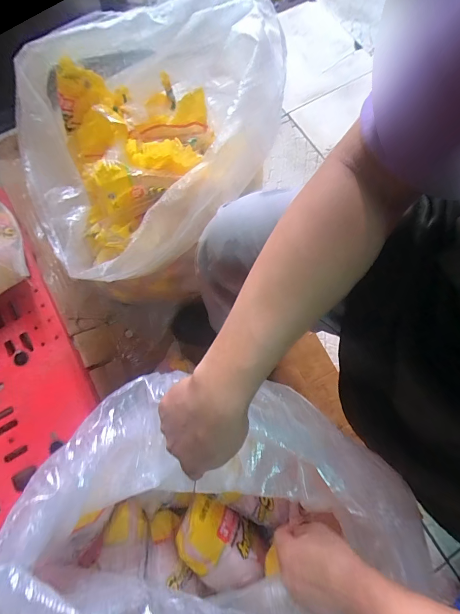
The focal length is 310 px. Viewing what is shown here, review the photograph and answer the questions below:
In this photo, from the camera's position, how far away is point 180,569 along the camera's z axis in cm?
55.1

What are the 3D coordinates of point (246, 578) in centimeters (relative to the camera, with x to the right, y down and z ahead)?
(2.7, 43.7, 52.2)

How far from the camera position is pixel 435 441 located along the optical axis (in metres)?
0.338

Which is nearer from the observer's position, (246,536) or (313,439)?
(313,439)

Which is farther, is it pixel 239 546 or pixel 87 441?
pixel 239 546

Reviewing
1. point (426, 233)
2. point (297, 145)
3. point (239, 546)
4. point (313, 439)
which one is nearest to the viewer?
point (426, 233)

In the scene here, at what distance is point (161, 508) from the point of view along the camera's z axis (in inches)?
24.16

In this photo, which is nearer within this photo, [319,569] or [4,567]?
[4,567]

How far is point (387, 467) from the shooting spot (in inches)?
14.90

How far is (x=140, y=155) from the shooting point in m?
0.462

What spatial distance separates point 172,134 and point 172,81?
0.319 feet

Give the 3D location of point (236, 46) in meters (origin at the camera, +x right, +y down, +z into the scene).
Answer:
(0.010, -0.428, 0.503)

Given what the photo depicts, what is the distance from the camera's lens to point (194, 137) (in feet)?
1.832

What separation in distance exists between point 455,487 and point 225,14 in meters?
0.706

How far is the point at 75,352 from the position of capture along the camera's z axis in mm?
766

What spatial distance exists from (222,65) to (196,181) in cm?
26.4

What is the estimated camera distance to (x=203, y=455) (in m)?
0.291

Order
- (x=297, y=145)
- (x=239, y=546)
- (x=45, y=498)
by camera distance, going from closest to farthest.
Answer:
(x=45, y=498), (x=239, y=546), (x=297, y=145)

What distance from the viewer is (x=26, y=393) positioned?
72.7 cm

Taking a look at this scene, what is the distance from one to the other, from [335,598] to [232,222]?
411 mm

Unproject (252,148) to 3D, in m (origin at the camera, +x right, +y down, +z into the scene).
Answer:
(0.035, -0.247, 0.480)

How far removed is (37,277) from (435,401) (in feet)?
2.708

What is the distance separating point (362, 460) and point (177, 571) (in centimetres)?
39.2
